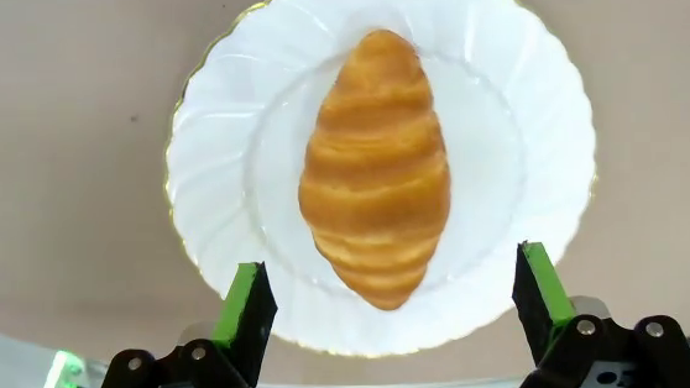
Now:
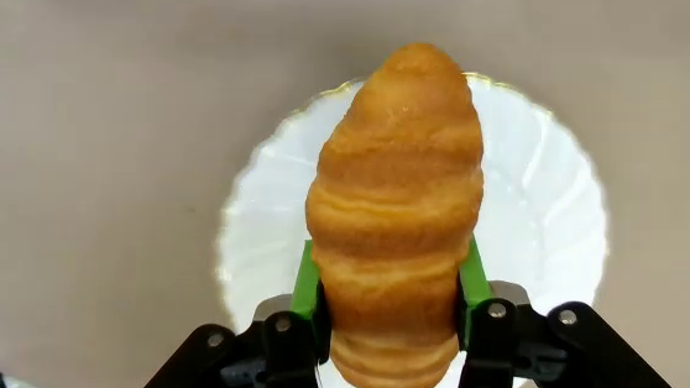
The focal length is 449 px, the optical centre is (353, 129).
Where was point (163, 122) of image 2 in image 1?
[105, 20]
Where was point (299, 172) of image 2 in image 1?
[256, 71]
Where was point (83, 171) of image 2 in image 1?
[21, 81]
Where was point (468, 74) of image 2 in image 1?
out of view
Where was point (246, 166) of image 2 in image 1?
[197, 64]
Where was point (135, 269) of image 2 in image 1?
[79, 188]
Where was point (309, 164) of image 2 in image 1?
[268, 62]
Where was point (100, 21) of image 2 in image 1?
out of view
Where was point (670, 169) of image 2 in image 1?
[659, 93]
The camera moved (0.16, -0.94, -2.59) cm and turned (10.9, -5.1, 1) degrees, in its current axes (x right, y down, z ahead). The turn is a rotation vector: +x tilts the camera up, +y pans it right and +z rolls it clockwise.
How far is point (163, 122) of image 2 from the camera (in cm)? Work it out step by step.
Match in image 1: (105, 20)
Lens distortion: too large to triangulate
Estimated depth ≈ 23.2 cm
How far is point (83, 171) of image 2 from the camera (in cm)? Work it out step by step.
Match in image 1: (21, 81)
Lens distortion: too large to triangulate
Estimated depth ≈ 23.8 cm
